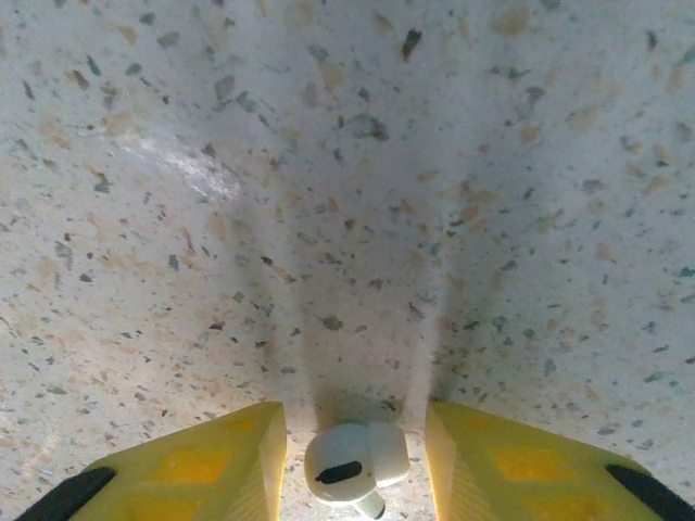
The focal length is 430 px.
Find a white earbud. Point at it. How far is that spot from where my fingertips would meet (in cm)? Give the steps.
Where the fingertips would meet: at (355, 422), depth ≈ 9.3 cm
White earbud: at (353, 458), depth ≈ 8.6 cm
Ahead = object depth - fingertip depth = 8.6 - 9.3 = -0.7 cm
Right of the fingertips ≈ 0.0 cm
Down from the fingertips ≈ 0.5 cm
Total distance = √(ahead² + right² + down²) = √((-0.7)² + 0.0² + 0.5²) = 0.9 cm
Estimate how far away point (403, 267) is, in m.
0.072
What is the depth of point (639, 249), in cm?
6.6
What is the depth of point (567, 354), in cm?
7.8
